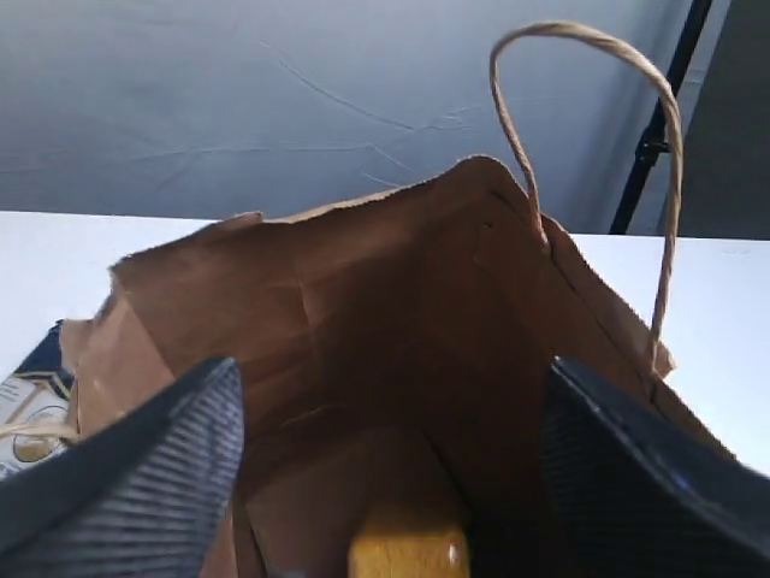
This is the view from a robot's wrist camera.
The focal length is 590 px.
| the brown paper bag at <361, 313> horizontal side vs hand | Left |
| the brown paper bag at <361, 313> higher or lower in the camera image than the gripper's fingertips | Higher |
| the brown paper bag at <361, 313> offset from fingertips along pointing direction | 21.1 centimetres |
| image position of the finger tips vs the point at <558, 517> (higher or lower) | Higher |
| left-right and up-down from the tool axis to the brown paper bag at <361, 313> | 1.2 centimetres left, then 7.2 centimetres down |
